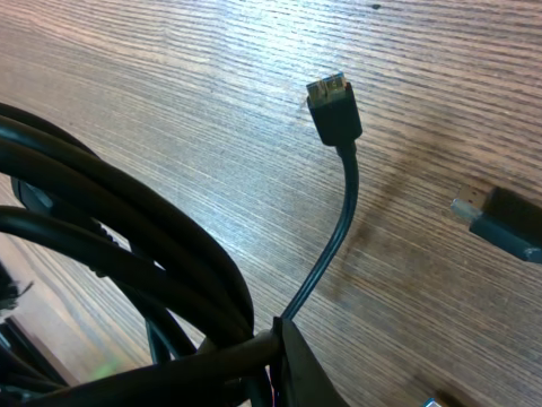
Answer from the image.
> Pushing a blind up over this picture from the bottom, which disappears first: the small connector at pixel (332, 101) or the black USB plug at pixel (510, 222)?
the black USB plug
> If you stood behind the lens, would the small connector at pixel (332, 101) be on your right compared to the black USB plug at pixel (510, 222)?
no
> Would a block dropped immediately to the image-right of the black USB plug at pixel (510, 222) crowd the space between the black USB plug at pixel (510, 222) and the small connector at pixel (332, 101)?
no
